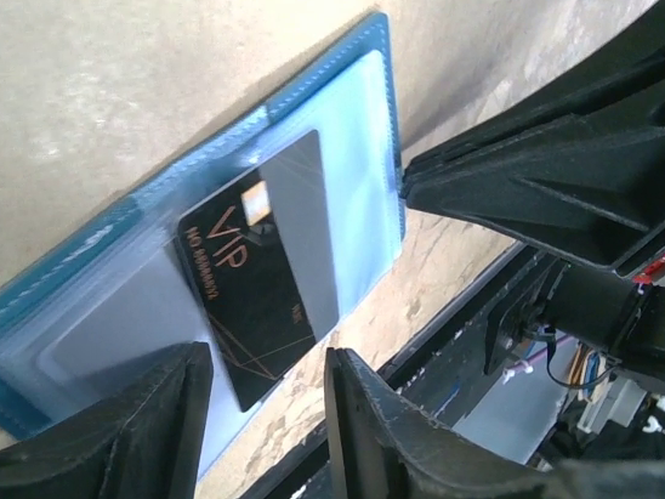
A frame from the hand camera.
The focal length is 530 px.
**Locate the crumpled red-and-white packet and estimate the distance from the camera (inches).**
not visible

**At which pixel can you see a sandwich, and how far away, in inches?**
not in the image

**which one closer to camera, the point at column 84, row 338 or the point at column 438, row 9?**
the point at column 84, row 338

**is the black credit card behind the point at column 256, row 22 depth-wise
Return a boolean.**
true

